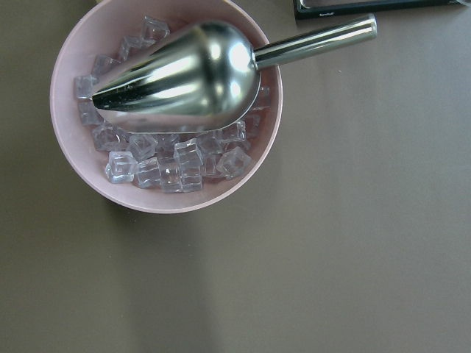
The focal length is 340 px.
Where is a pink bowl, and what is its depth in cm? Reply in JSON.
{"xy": [113, 20], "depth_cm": 30.8}
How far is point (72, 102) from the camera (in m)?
0.31
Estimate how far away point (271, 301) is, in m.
0.38
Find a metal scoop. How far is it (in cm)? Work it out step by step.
Location: (193, 82)
Opposite edges: (211, 21), (255, 97)
Apparent size = sqrt((255 - 211)^2 + (97 - 21)^2) = 88 px
Physical size ≈ 7.1 cm
Distance from the camera = focal length * physical size / apparent size = 340 * 7.1 / 88 = 27.4 cm
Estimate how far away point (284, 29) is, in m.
0.39
